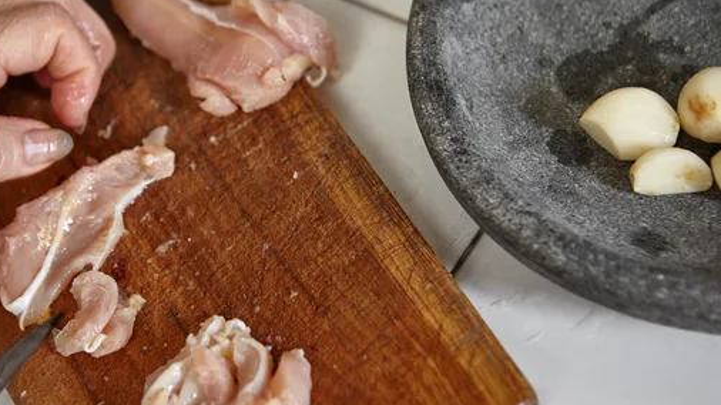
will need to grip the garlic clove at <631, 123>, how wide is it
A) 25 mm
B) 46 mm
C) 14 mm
A)

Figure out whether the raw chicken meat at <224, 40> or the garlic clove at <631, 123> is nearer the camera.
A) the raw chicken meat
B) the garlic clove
B)

